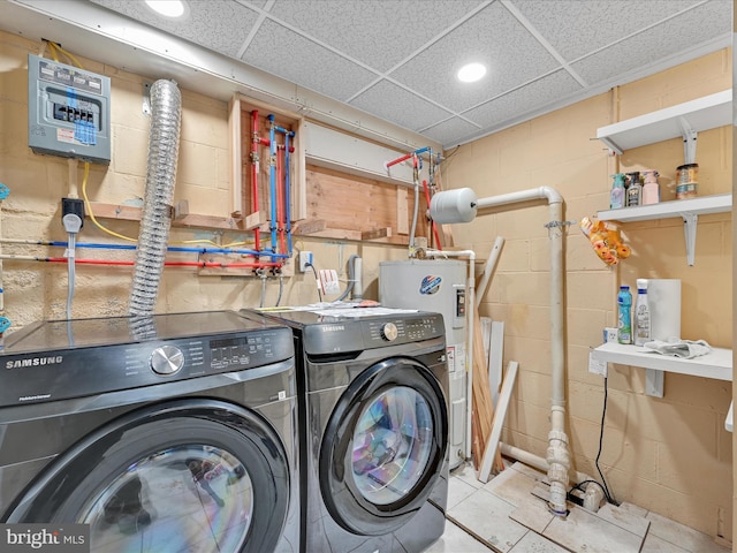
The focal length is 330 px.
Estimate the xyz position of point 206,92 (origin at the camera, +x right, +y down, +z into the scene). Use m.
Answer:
(-0.88, -1.00, 1.82)

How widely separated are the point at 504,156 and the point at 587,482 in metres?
2.21

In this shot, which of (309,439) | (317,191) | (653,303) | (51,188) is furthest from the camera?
(317,191)

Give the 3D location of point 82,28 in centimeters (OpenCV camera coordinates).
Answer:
(-117, -102, 137)

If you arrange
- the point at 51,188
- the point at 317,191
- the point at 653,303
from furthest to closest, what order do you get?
the point at 317,191 → the point at 653,303 → the point at 51,188

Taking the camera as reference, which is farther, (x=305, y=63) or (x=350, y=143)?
(x=350, y=143)

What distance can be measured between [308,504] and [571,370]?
180 cm

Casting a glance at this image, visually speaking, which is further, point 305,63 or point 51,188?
point 305,63

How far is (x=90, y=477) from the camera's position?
779mm

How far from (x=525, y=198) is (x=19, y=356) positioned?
2.54 m

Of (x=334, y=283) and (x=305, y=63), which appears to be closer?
(x=305, y=63)

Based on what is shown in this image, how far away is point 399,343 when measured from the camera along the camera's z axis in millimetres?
1423

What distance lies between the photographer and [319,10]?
1439mm

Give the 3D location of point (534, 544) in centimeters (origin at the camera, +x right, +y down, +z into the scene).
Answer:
(80, 129, 161)

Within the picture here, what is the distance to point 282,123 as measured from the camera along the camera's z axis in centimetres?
210

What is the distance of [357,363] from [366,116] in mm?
1832

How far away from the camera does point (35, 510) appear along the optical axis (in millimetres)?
724

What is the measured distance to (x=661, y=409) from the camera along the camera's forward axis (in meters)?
1.81

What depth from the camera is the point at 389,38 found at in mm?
1609

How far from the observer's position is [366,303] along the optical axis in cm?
203

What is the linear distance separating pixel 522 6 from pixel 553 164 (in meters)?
1.10

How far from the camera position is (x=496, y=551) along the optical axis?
1567 millimetres

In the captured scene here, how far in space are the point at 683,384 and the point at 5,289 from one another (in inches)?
125
